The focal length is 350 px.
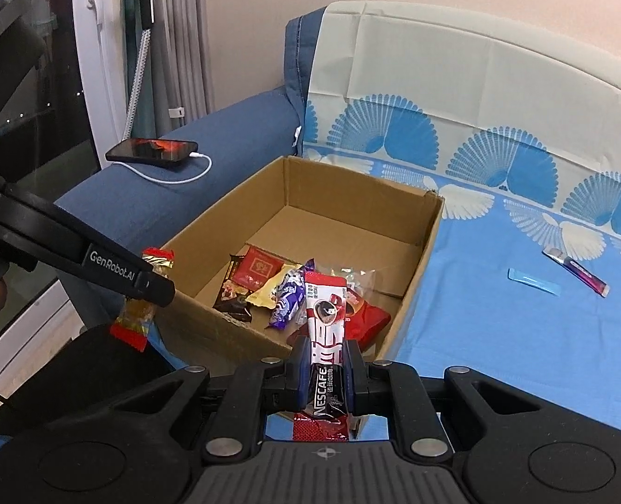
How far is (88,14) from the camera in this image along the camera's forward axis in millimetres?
755

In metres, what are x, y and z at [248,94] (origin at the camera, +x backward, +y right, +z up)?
(-1.085, -0.215, 0.532)

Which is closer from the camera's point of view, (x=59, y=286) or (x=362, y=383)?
(x=362, y=383)

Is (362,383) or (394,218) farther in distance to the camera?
(394,218)

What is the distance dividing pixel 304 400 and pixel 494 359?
40.1cm

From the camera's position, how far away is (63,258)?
113mm

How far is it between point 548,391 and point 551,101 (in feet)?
1.918

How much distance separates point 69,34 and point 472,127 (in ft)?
4.037

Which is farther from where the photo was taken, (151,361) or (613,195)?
(613,195)

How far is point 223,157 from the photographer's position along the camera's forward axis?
579 mm

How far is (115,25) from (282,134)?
29.52 inches

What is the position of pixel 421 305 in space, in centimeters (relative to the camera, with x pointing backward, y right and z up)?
(-48.2, 16.0, -7.7)

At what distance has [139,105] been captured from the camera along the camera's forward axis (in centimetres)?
85.7

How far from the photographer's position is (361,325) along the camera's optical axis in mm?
393

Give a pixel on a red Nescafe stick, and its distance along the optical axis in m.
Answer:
[324,320], 0.146 m

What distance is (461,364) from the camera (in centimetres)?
40.0

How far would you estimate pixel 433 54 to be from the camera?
0.631m

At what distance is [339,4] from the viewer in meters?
0.676
